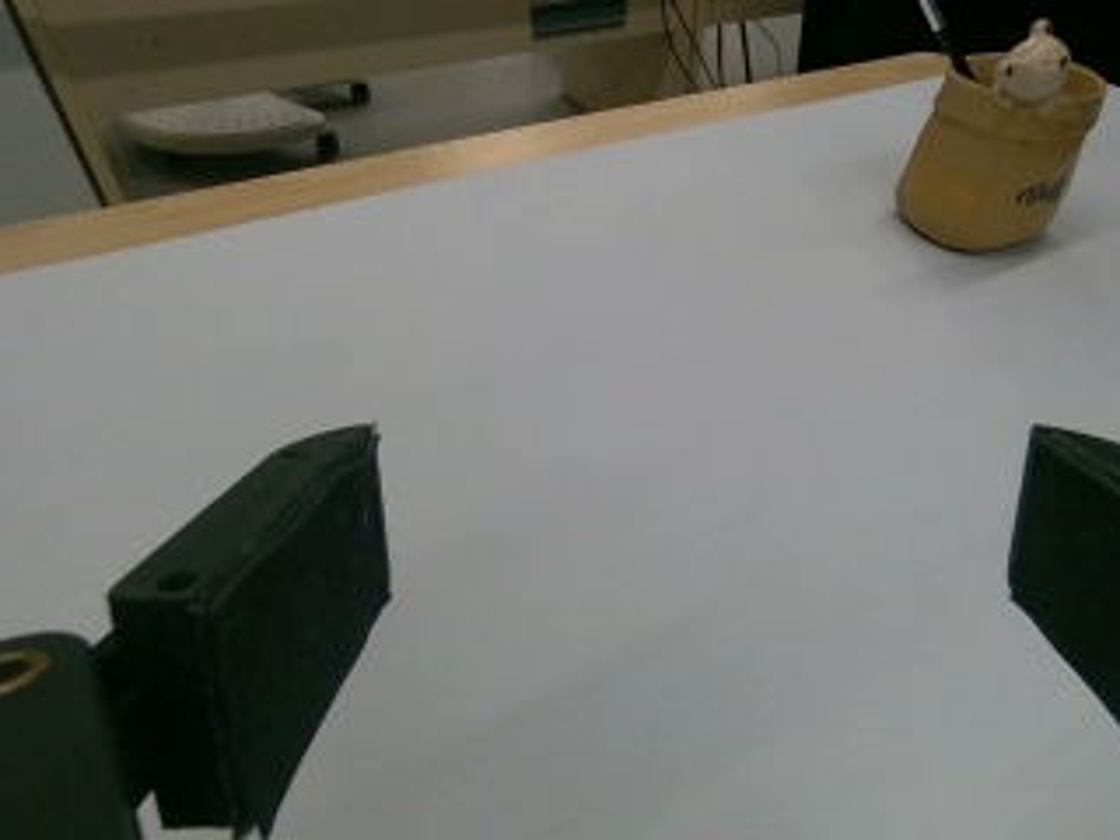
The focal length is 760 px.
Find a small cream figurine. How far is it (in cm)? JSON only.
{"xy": [1034, 64], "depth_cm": 32.4}
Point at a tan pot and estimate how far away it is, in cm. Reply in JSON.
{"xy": [988, 173], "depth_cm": 36.2}
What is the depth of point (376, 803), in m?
0.185
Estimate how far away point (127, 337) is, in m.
0.316
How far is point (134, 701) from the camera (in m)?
0.062
